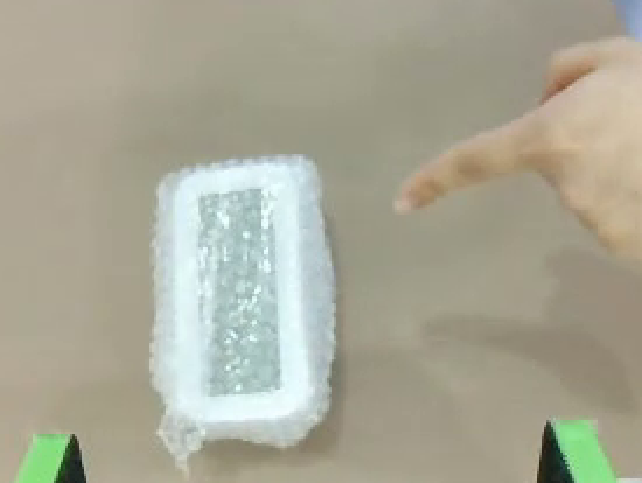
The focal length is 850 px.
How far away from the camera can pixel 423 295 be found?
19.27 inches

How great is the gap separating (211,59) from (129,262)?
0.16 m

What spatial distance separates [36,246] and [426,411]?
0.859 feet

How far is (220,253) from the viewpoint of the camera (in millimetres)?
439

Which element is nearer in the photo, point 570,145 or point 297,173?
point 570,145

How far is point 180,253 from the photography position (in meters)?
0.44

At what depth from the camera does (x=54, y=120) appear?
566 millimetres

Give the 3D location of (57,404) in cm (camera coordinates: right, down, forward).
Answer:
(-15.1, 9.5, 47.0)

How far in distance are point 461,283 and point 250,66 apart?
0.698 ft

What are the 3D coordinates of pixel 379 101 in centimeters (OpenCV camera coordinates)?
(3.9, -9.2, 55.6)

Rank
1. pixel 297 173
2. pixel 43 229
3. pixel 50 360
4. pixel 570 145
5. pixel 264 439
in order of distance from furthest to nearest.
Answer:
pixel 43 229 > pixel 50 360 > pixel 297 173 > pixel 264 439 > pixel 570 145

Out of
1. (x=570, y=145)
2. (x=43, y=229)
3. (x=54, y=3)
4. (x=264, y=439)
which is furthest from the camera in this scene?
(x=54, y=3)

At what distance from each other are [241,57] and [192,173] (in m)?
0.15

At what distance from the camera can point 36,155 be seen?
1.814 feet

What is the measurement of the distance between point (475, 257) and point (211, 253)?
0.16 m

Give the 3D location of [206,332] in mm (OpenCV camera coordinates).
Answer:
(-57, 46, 425)

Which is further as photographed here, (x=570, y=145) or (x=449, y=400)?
(x=449, y=400)

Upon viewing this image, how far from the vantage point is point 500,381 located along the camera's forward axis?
462 mm

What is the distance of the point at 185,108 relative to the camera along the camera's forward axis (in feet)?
1.85

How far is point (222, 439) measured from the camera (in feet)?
1.50

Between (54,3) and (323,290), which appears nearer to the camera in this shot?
(323,290)

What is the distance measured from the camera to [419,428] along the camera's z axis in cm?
45.3

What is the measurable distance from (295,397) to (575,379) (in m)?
0.16
